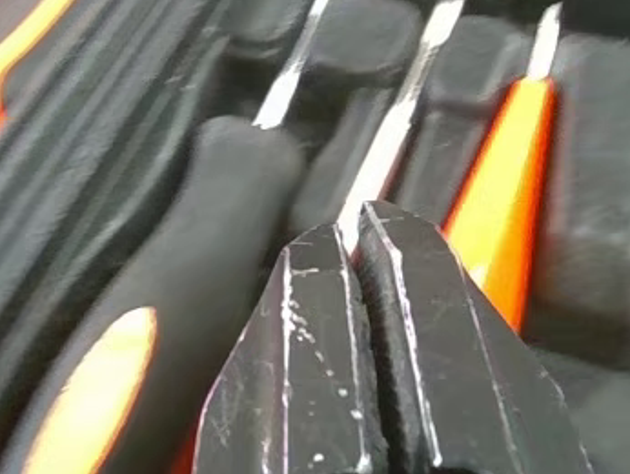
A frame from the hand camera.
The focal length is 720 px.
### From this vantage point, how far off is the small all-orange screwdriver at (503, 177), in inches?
4.2 inches.

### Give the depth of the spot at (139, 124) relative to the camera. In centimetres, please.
11.8 centimetres.

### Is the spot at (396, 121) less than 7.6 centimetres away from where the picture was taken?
No.

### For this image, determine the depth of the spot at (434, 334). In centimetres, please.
8.6 centimetres.

